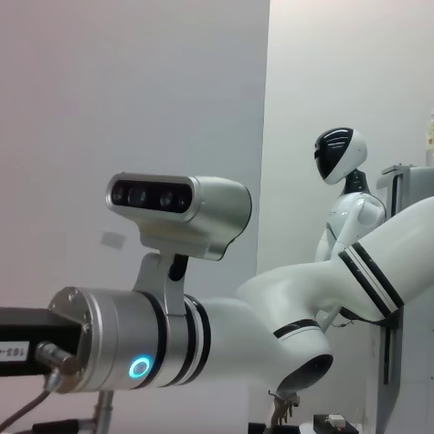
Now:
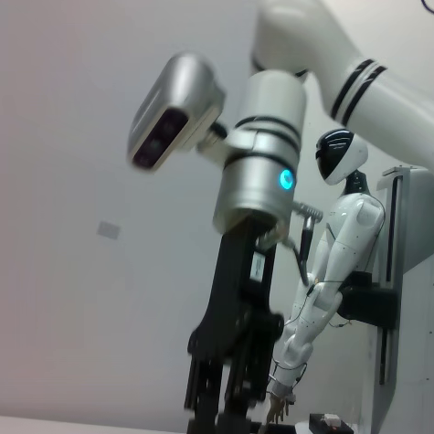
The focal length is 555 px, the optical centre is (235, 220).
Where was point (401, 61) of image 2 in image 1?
[398, 58]
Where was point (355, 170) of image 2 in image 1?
[355, 169]
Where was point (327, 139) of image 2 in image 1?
[326, 138]
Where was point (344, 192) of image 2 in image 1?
[344, 191]
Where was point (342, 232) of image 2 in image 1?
[343, 232]
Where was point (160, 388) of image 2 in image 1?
[167, 399]
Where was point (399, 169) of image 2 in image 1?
[399, 167]
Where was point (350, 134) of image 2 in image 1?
[348, 132]
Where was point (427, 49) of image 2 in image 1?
[423, 46]
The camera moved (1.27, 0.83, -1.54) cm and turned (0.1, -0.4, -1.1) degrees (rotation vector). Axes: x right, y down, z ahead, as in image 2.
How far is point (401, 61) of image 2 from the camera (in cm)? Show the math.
In image 1: (398, 58)
Lens distortion: small
Without the rotation = (398, 58) rotated by (-0.1, 0.4, 1.1) degrees = (405, 62)
Shift in x = 405 - 401 = 4 px, too small to triangulate
Depth ≈ 257.7 cm
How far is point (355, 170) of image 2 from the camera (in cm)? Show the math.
In image 1: (355, 169)
Lens distortion: small
Without the rotation = (355, 169) rotated by (-0.1, 0.4, 1.1) degrees = (360, 172)
Shift in x = 360 - 355 = 5 px, too small to triangulate
Depth ≈ 209.8 cm
